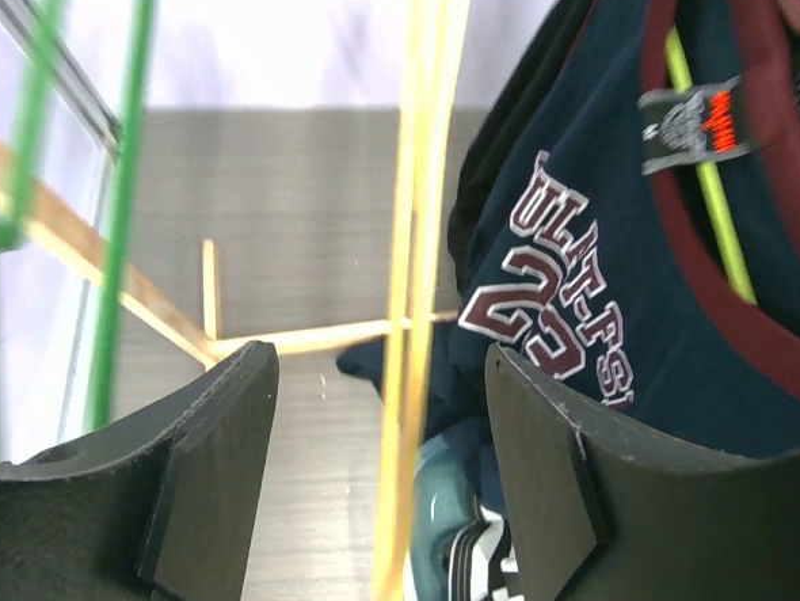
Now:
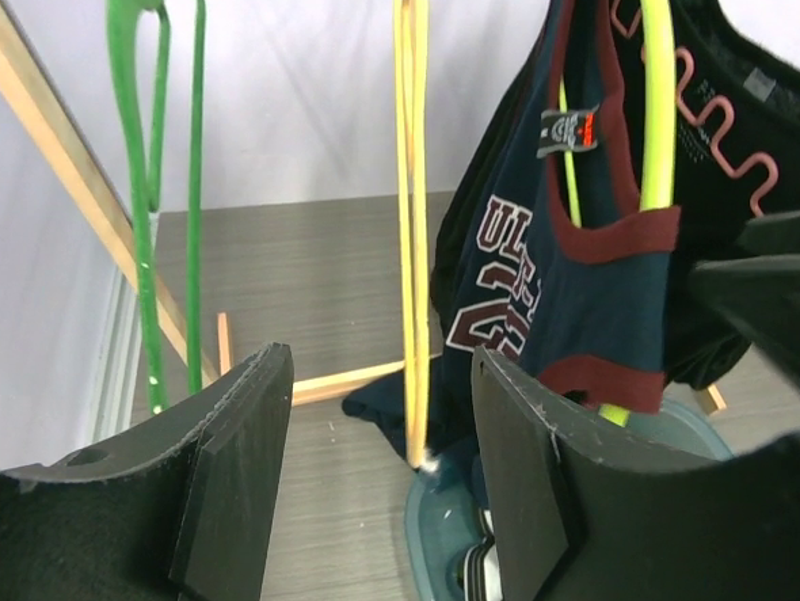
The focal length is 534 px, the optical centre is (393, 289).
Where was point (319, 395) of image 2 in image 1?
[310, 348]
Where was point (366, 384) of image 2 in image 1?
[365, 341]
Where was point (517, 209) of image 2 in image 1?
[566, 193]
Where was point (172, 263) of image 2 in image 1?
[153, 174]
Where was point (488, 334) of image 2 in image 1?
[509, 317]
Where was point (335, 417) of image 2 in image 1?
[328, 370]
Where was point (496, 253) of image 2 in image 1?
[531, 237]
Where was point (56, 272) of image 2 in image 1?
hidden
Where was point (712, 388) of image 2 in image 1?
hidden
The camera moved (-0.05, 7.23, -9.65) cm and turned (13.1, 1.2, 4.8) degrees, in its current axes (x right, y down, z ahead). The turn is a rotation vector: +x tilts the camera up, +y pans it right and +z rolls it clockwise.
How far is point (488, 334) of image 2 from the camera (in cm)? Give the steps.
In image 1: (509, 317)
Lens distortion: small
With the camera's turn undone = (509, 317) rotated by (-13.1, -1.2, -4.8) degrees = (509, 433)
Parallax in y = 433 − 334 = 99 px
Pixels from centre = 433 − 289 = 144 px
Depth = (focal length × move down − pixels from centre × move ahead) / parallax = (534 × 7.23 − 144 × (-9.65)) / 99 = (3860.82 − (-1389.6)) / 99 = 5250.42 / 99 = 53.0 cm
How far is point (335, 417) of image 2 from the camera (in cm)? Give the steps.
In image 1: (328, 370)
Lens distortion: small
With the camera's turn undone = (328, 370) rotated by (-13.1, -1.2, -4.8) degrees = (325, 508)
Parallax in y = 508 − 417 = 91 px
Pixels from centre = 508 − 289 = 219 px
Depth = (focal length × move down − pixels from centre × move ahead) / parallax = (534 × 7.23 − 219 × (-9.65)) / 91 = (3860.82 − (-2113.35)) / 91 = 5974.17 / 91 = 65.7 cm
